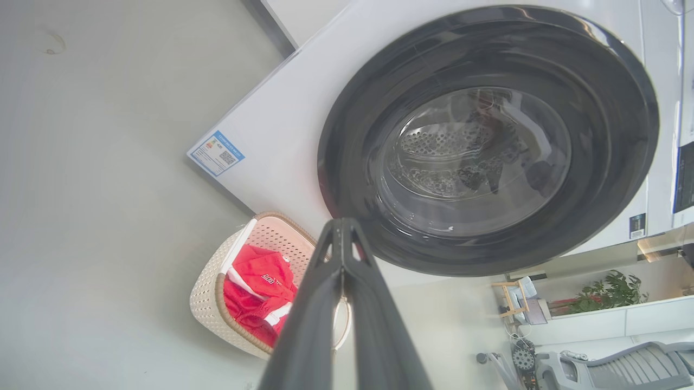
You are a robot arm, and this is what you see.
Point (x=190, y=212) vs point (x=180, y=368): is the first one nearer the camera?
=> No
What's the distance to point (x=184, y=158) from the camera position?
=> Point (x=184, y=158) sits about 57.8 centimetres away.
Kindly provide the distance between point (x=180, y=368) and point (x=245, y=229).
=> Approximately 27.0 centimetres.
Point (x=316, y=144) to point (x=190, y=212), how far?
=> Close to 31.2 centimetres.
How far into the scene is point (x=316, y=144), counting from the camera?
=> The depth is 46.2 centimetres.
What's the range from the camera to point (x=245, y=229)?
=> 44.4 centimetres or so.
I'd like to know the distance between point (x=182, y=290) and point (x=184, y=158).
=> It comes to 28.4 centimetres.
